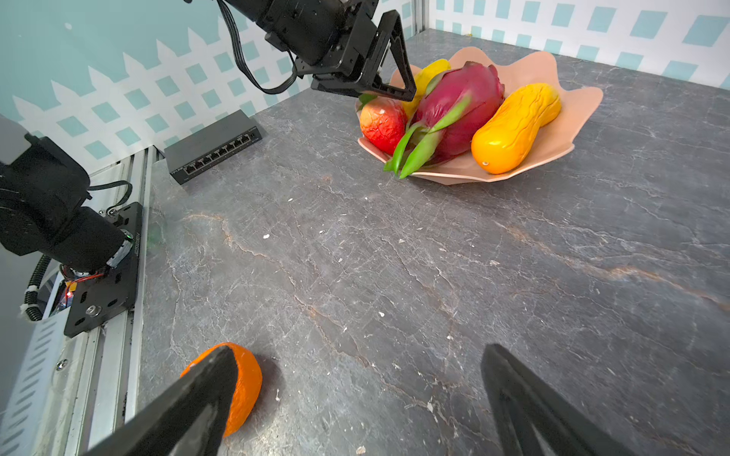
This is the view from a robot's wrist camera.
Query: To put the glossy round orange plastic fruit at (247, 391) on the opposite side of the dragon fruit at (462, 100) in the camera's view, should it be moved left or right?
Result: right
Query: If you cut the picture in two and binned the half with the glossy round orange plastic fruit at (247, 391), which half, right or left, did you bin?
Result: left
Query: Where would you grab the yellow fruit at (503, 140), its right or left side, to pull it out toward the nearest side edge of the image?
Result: right
